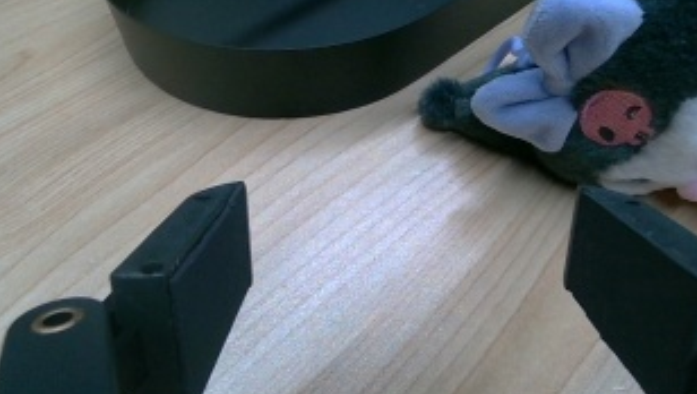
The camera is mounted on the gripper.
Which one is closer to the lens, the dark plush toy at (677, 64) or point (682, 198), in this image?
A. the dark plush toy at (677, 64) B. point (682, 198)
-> A
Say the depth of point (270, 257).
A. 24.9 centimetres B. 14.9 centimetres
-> B
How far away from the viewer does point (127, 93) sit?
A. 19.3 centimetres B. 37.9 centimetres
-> A
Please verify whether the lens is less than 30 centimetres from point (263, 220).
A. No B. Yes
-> B
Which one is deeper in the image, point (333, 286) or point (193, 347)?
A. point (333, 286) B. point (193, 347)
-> A
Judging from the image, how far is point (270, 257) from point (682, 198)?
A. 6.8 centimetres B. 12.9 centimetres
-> B
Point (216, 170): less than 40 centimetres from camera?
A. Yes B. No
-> A
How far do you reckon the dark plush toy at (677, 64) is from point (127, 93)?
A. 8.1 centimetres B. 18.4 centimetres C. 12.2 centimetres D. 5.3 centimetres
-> B
